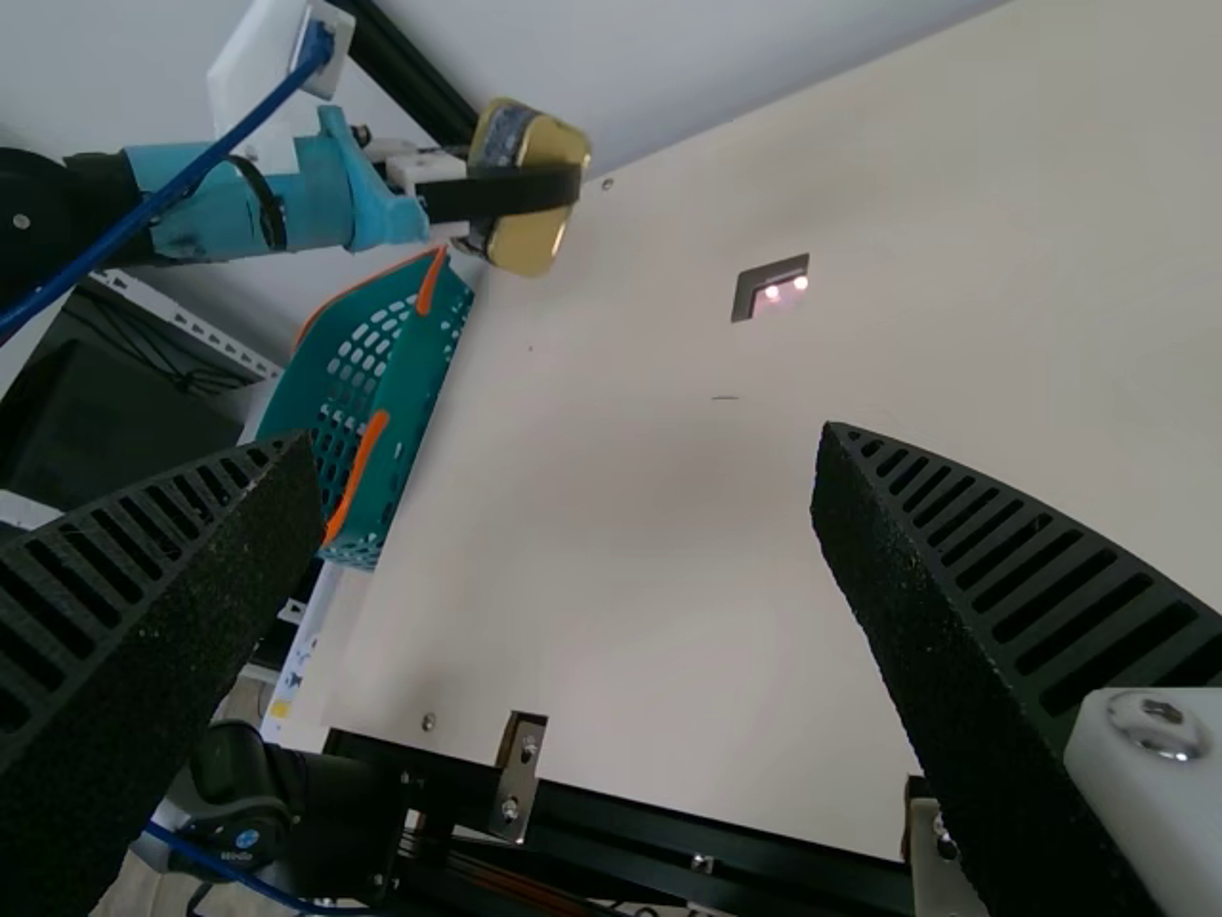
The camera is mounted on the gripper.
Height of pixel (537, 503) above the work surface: 0 inches
